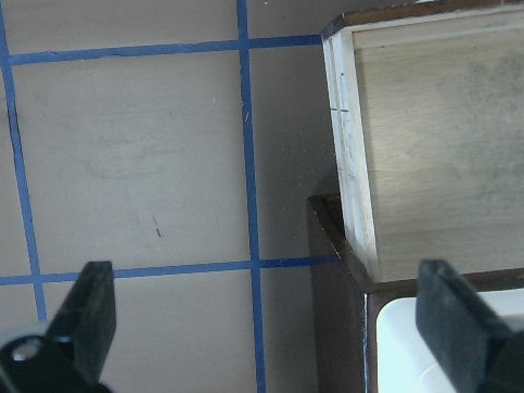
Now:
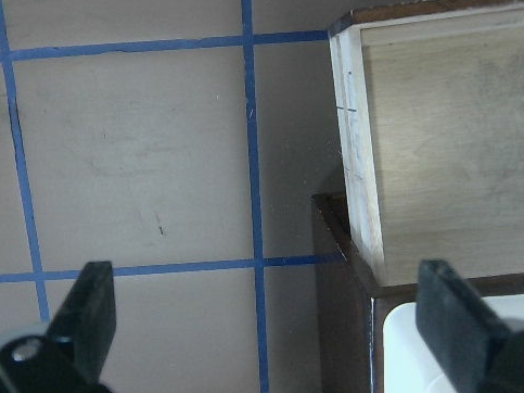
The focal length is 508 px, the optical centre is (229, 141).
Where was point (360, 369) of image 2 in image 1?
[355, 366]
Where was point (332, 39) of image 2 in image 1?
[325, 42]
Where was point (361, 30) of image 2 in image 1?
[353, 33]
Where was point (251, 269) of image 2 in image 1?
[247, 271]
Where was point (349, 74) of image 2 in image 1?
[342, 75]
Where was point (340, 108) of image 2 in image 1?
[333, 109]
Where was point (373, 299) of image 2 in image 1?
[366, 295]
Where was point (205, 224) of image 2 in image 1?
[202, 226]
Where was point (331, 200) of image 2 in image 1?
[326, 201]
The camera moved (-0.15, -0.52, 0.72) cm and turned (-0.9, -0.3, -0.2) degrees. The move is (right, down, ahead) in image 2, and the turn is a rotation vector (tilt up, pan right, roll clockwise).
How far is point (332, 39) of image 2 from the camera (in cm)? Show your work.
Same point in image 1: (325, 42)
Lens distortion: small
Without the rotation = (325, 42) rotated by (0.9, 0.3, 0.2) degrees = (328, 34)
Shift in y = 34 − 39 = -5 px, too small to triangulate
Depth ≈ 38.9 cm
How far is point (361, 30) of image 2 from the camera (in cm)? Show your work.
Same point in image 1: (353, 33)
Lens distortion: small
Without the rotation = (353, 33) rotated by (0.9, 0.3, 0.2) degrees = (357, 25)
Shift in y = 25 − 30 = -5 px, too small to triangulate
Depth ≈ 34.9 cm
